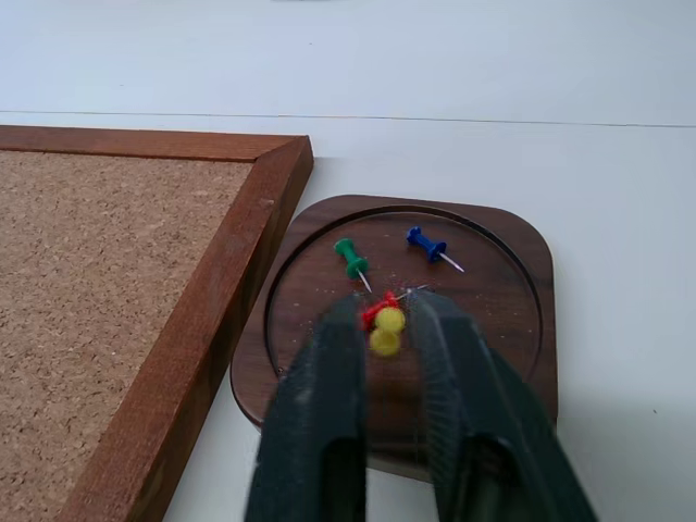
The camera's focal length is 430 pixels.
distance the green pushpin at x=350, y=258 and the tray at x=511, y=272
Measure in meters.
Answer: A straight line from the green pushpin at x=350, y=258 to the tray at x=511, y=272 would be 0.051 meters long.
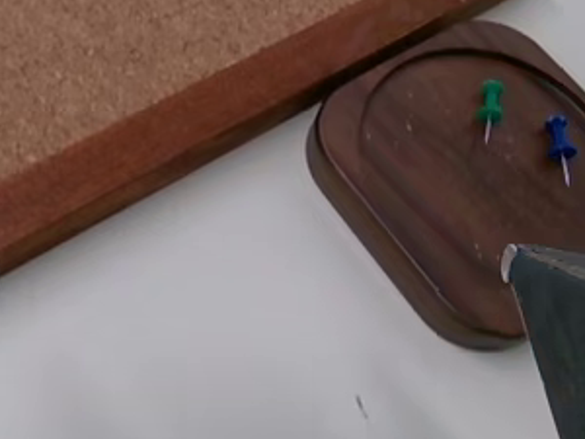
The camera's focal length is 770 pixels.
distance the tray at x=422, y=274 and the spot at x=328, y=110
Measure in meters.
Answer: A straight line from the tray at x=422, y=274 to the spot at x=328, y=110 would be 0.055 meters long.
